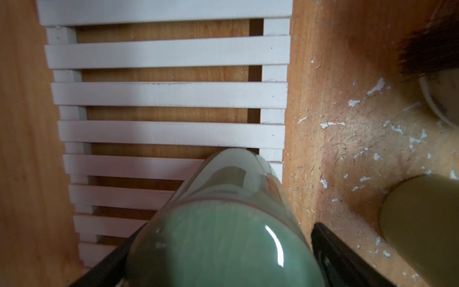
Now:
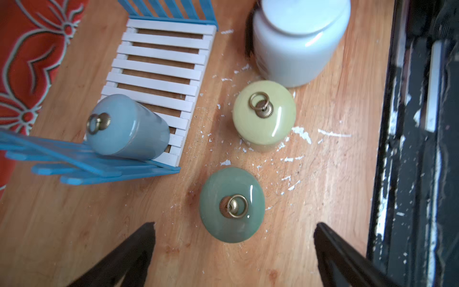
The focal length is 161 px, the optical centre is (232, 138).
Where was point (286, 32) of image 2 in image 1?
out of view
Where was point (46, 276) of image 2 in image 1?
out of view
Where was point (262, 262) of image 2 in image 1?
out of view
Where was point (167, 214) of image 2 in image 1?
out of view
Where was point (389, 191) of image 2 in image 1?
out of view
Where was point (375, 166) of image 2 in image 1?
out of view
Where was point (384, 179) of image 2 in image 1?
out of view
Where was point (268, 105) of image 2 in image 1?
out of view
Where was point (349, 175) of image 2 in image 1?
out of view
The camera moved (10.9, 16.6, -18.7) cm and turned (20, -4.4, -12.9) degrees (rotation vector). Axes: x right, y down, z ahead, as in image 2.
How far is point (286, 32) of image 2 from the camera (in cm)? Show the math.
In image 1: out of view, so can't triangulate
Estimated depth ≈ 19.1 cm
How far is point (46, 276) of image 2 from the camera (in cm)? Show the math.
In image 1: out of view, so can't triangulate
Estimated depth ≈ 30.0 cm
